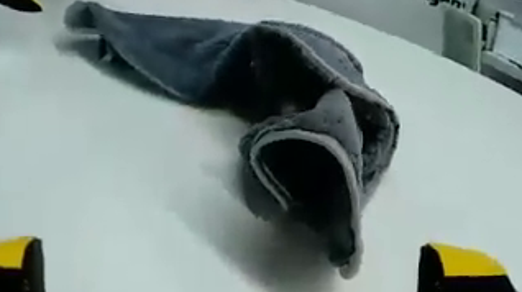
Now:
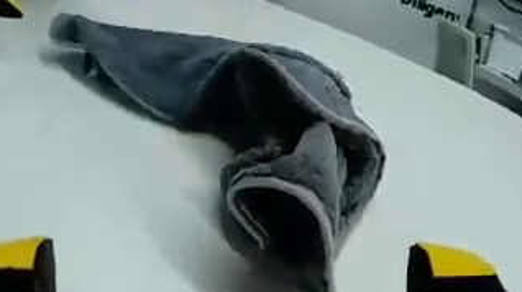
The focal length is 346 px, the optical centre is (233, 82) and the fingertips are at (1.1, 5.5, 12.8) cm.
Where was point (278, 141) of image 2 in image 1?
[295, 108]
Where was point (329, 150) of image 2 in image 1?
[347, 108]
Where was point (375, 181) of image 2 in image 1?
[390, 149]
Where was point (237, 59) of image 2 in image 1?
[251, 36]
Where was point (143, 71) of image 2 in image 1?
[158, 54]
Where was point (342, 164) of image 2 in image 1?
[359, 131]
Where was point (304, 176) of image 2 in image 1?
[327, 127]
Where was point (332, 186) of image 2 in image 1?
[353, 138]
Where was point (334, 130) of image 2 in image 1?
[349, 97]
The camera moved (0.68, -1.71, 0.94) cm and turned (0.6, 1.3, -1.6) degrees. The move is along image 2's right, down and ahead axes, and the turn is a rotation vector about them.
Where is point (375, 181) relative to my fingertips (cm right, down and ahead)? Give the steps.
In image 1: (390, 149)
Lens distortion: too large to triangulate
Estimated depth ≈ 26.1 cm
Right of the camera ≈ 11.7 cm
Down from the camera ≈ 8.2 cm
Offset = (right, down, depth) − fingertips = (11.7, 8.2, 26.1) − (1.1, 5.5, 12.8) = (10.6, 2.7, 13.3) cm
If I closed now, would that point be between the fingertips? no
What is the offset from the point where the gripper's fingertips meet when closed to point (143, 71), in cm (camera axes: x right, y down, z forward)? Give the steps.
In image 1: (158, 54)
Lens distortion: small
Without the rotation = (158, 54) rotated by (-0.6, -1.3, 1.6) degrees = (151, 55)
Shift in y = 55 − 71 = -16 px
Pixels from centre = 55 − 82 = -27 px
Depth = (focal length × move down − pixels from centre × move ahead) ÷ shift = (346 × (-1.71) − (-27) × 0.94) ÷ (-16) = (-591.66 − (-25.38)) ÷ (-16) = -566.28 ÷ (-16) = 35.4 cm
Right of the camera ≈ -9.4 cm
Down from the camera ≈ -1.2 cm
Offset = (right, down, depth) − fingertips = (-9.4, -1.2, 35.4) − (1.1, 5.5, 12.8) = (-10.5, -6.7, 22.6) cm
If I closed now, would that point be between the fingertips? no
